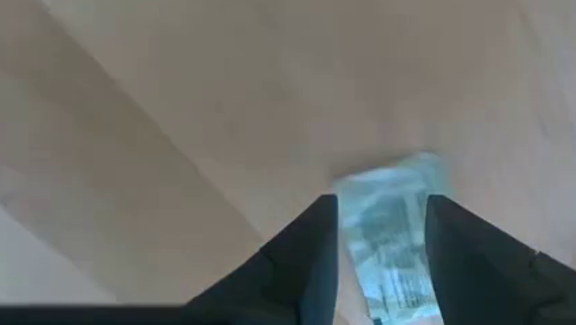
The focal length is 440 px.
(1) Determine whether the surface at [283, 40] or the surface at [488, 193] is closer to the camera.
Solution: surface at [283, 40]
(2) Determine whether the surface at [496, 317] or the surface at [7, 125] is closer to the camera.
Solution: surface at [496, 317]
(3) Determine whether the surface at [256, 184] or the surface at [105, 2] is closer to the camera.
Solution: surface at [105, 2]
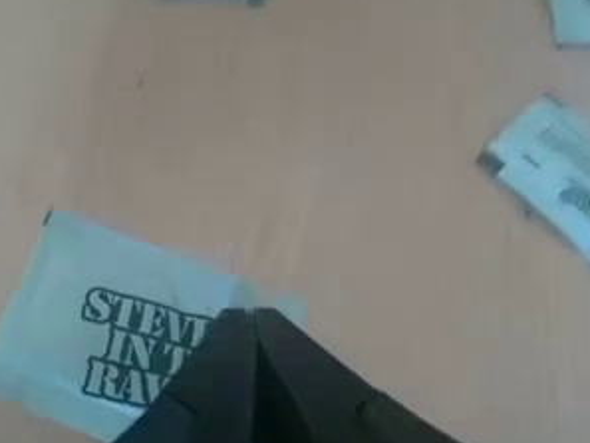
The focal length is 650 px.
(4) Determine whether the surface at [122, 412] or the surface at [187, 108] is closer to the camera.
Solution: surface at [122, 412]
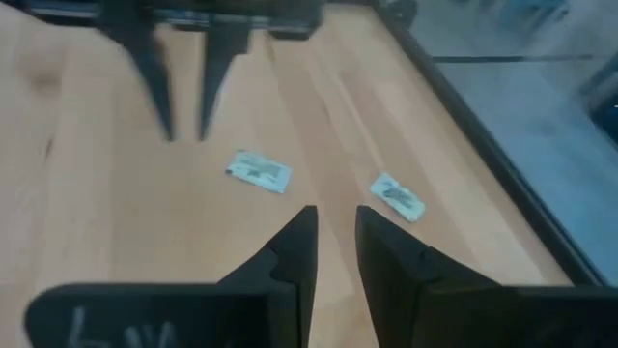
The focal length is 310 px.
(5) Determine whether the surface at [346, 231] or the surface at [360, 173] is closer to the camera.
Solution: surface at [346, 231]
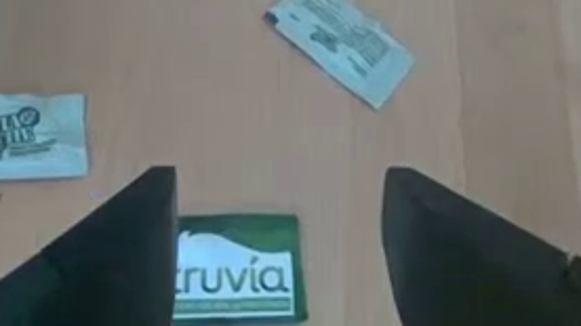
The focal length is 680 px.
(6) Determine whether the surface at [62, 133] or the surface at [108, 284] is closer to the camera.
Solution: surface at [108, 284]
